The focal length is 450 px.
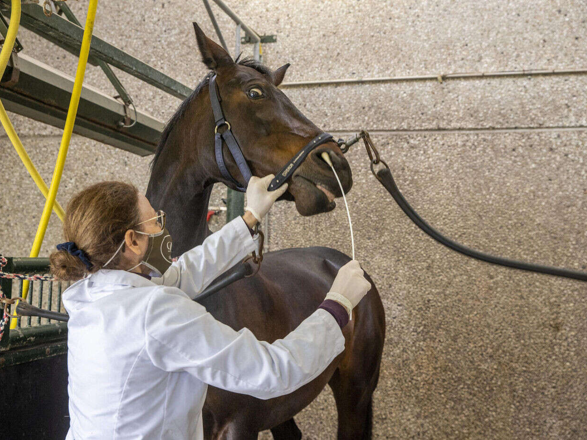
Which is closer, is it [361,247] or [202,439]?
[202,439]

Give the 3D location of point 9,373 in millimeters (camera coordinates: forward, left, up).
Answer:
(1210, 768, -416)

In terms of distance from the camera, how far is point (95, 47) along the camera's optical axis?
182cm

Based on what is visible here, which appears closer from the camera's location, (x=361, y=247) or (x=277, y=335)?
(x=277, y=335)

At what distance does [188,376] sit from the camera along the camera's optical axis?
855mm

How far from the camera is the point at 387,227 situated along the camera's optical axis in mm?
3030

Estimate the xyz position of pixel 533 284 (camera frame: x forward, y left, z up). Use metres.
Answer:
(2.84, -1.48, -0.40)

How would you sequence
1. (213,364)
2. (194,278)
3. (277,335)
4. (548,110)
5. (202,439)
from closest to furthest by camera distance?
(213,364) → (202,439) → (194,278) → (277,335) → (548,110)

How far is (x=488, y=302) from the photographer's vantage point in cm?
287

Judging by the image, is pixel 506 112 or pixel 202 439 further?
pixel 506 112

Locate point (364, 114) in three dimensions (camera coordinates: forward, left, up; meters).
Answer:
(3.12, -0.49, 0.72)

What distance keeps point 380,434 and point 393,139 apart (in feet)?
6.33

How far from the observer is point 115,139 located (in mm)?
2392

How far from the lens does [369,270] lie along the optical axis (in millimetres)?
3035

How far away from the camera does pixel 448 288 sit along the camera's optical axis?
292cm

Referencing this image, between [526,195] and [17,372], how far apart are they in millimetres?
2822

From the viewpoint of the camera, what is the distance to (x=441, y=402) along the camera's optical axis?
290 centimetres

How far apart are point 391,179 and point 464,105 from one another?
1.95 meters

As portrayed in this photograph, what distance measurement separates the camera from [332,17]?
3180 mm

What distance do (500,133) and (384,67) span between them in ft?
2.86

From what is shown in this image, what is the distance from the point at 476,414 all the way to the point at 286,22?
114 inches

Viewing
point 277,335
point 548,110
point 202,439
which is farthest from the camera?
point 548,110

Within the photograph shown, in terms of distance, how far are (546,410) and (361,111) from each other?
2.20 meters
